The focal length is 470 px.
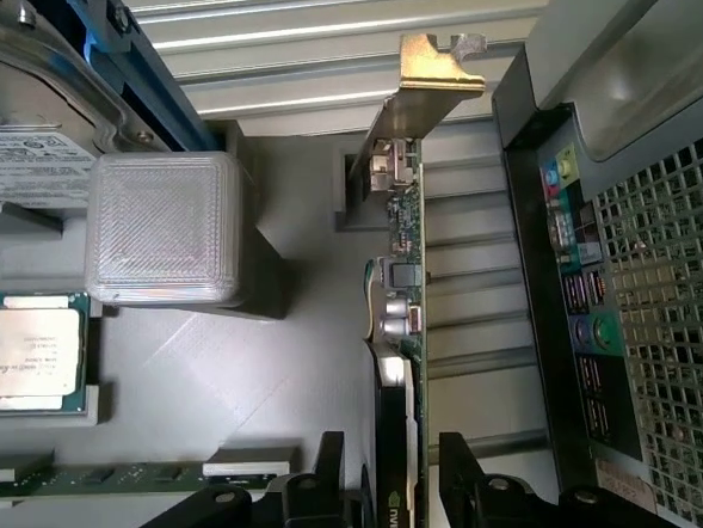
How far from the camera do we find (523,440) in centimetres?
22.1

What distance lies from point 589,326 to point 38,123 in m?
0.203

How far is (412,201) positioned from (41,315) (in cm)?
17.3

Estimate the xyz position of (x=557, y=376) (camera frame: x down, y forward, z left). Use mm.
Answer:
(50, 204, -91)

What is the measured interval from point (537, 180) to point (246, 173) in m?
0.165

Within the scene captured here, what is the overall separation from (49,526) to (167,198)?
0.204m

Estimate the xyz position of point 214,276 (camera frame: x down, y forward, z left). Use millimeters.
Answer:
(2, 84, 24)

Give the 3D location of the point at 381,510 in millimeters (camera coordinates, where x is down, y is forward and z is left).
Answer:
(73, 137, -9)

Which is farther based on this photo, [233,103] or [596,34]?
[233,103]

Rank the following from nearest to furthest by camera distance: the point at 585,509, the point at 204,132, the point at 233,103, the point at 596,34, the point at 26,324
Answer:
1. the point at 585,509
2. the point at 596,34
3. the point at 204,132
4. the point at 26,324
5. the point at 233,103

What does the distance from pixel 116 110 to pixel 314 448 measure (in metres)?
0.162

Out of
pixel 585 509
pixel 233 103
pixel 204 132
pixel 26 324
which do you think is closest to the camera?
pixel 585 509

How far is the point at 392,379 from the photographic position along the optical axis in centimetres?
14.1

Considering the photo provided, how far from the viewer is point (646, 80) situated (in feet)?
0.550

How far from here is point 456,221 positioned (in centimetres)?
23.6

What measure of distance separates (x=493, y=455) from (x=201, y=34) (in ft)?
0.854

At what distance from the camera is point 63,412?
0.669 ft

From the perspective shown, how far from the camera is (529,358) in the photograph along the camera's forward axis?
0.226 meters

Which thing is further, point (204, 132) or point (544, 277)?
point (544, 277)

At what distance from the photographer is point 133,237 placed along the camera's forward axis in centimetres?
8.4

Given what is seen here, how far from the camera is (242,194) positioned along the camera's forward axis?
8.9cm

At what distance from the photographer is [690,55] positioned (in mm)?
122

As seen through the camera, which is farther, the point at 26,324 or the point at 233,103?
the point at 233,103
